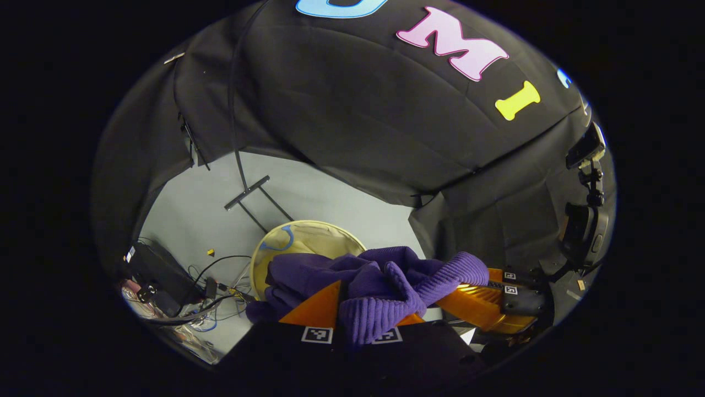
**Depth to the point at column 454, row 125, please. [centimetres] Reply in plain English.**
Depth: 52.1 cm.

**Compute the depth of the point at column 357, row 113 in camera coordinates. [centimetres] Reply in plain English.**
I'd say 59.1 cm.

**Quick one: depth of the point at column 270, row 120? [centimetres] Reply in plain English.**
Looks like 65.5 cm.

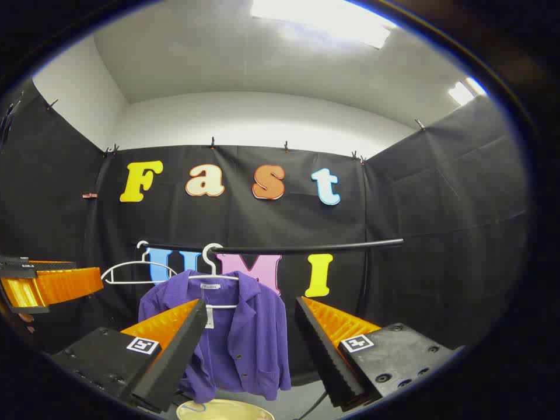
**Depth to the jacket at column 242, row 344, please. [centimetres] Reply in plain English.**
Depth: 36.8 cm.

**Compute the depth of the point at column 179, row 101 in camera coordinates. [centimetres] Reply in plain English.**
I'd say 161.8 cm.

**Quick one: depth of the rail at column 283, row 249? [centimetres] Reply in plain English.**
Looks like 35.9 cm.

